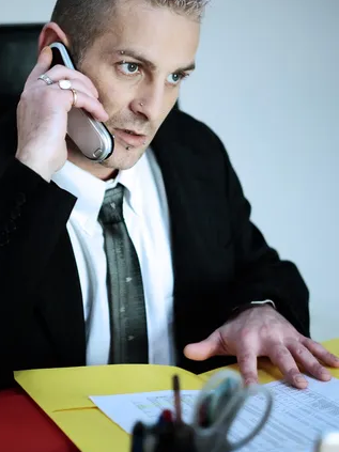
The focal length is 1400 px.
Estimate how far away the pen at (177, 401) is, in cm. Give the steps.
Edge pixels: (175, 374), (179, 422)
True size across the line of sight ~ 6.6 cm
Size in pixels = sqrt((179 - 175)**2 + (422 - 374)**2) = 48 px
Depth = focal length * true size / size in pixels = 1400 * 6.6 / 48 = 192.5 cm
